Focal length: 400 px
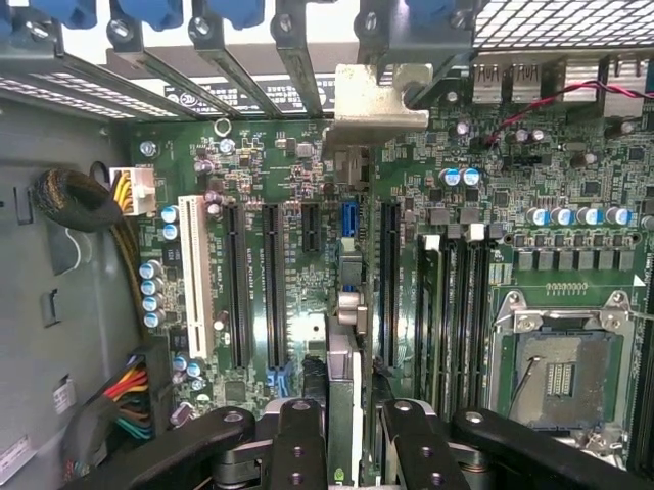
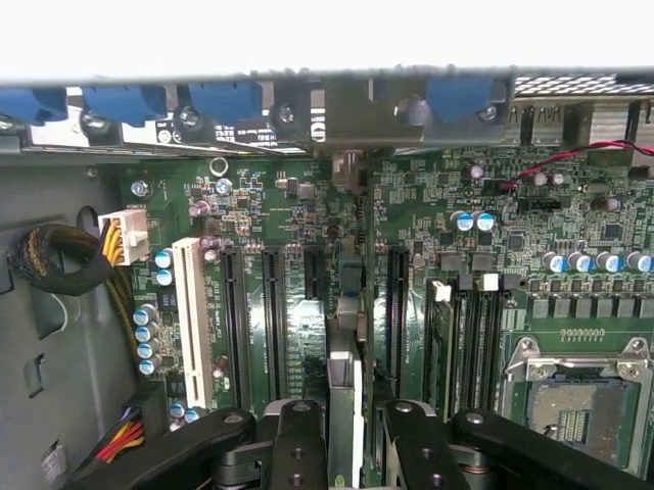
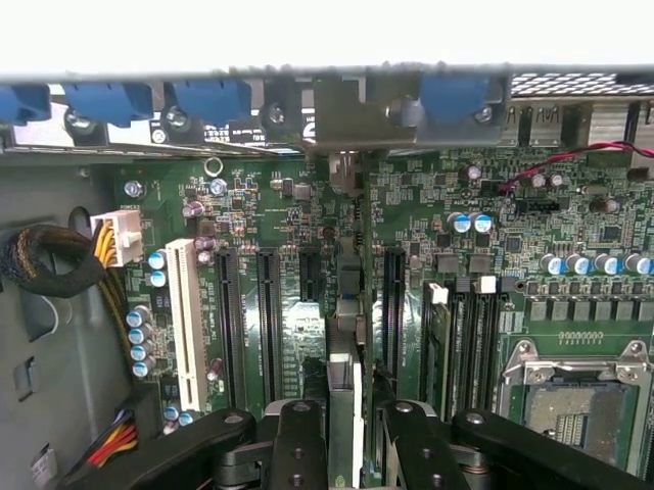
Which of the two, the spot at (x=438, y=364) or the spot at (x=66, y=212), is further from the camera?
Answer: the spot at (x=438, y=364)
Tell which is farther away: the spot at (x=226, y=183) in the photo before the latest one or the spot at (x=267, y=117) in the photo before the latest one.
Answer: the spot at (x=226, y=183) in the photo before the latest one
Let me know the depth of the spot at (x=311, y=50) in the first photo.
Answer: 10.5 cm
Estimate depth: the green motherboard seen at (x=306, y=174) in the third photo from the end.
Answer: 20.8 cm
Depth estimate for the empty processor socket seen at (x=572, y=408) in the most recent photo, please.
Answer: 20.8 cm
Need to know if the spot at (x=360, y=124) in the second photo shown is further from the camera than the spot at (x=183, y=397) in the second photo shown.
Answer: no
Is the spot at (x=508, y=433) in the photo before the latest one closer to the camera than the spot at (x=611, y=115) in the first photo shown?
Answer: yes
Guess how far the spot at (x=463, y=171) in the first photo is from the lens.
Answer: 19.9 cm
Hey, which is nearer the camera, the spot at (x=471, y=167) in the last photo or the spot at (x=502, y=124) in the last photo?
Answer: the spot at (x=502, y=124) in the last photo
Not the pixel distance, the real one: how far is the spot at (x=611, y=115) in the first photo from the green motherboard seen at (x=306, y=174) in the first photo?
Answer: 14.0 cm
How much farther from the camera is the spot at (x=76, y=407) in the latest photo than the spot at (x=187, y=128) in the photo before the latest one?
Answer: 9.4 cm
